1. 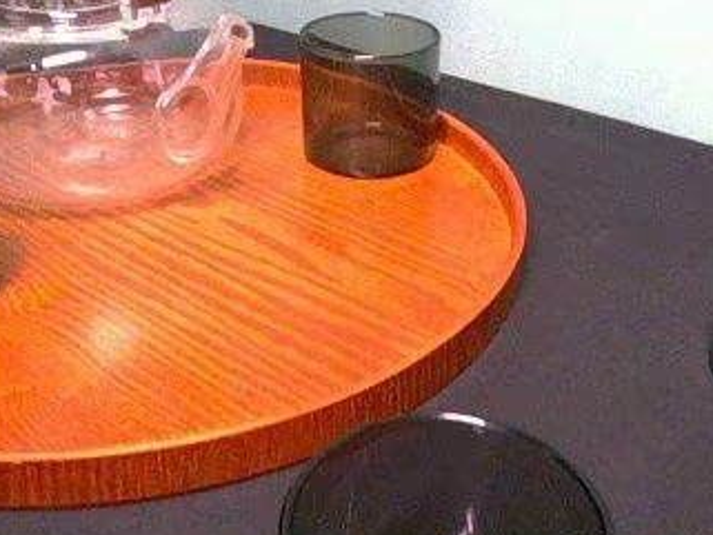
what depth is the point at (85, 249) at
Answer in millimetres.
About 368 mm

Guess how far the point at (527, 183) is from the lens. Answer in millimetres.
About 439 mm

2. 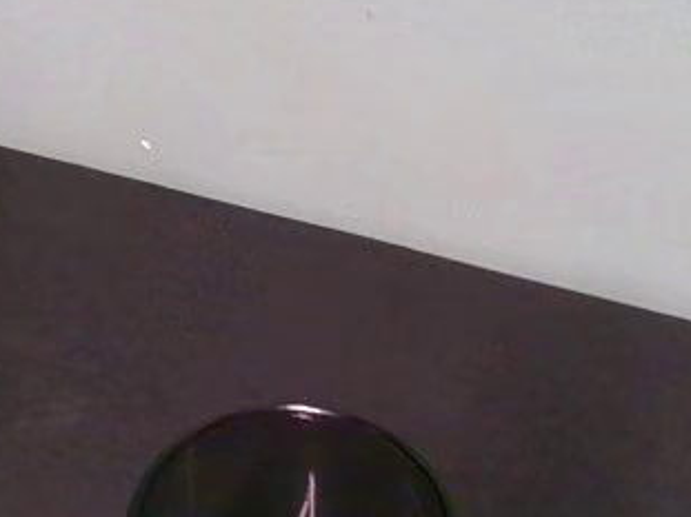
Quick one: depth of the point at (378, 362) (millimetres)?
About 309 mm

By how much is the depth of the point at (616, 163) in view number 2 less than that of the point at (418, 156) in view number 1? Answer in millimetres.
104 mm

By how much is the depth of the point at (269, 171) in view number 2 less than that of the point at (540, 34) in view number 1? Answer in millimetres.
151 mm

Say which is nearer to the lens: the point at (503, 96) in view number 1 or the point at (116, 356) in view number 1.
The point at (116, 356) in view number 1

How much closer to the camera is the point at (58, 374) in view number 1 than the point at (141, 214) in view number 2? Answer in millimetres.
88 mm

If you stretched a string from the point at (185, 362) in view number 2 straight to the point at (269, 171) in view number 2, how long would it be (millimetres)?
About 113 mm

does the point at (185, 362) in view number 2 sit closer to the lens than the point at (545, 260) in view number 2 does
Yep

